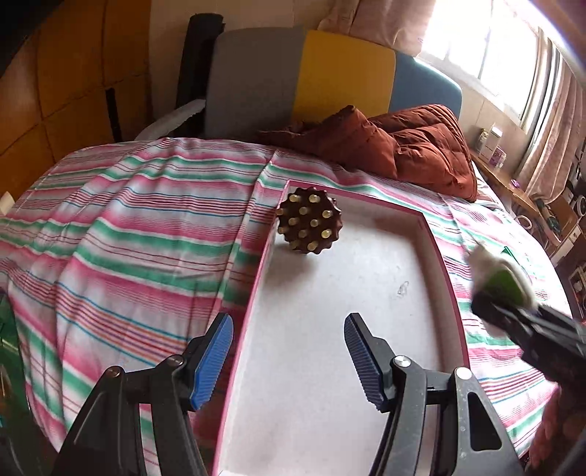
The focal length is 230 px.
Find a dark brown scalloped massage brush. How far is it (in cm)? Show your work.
Location: (310, 217)
Edge pixels: (308, 187), (310, 252)
Apparent span = sqrt((310 - 308)**2 + (252 - 187)**2) = 65 px
True span ~ 6.1 cm
Distance from the camera = focal length * true span / apparent span = 230 * 6.1 / 65 = 21.6 cm
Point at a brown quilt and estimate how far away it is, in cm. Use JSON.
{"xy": [418, 144], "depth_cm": 41.0}
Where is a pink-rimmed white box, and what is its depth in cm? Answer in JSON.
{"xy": [297, 412], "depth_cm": 13.2}
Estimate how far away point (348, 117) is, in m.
0.313
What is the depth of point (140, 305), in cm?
17.4
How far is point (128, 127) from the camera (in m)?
0.817
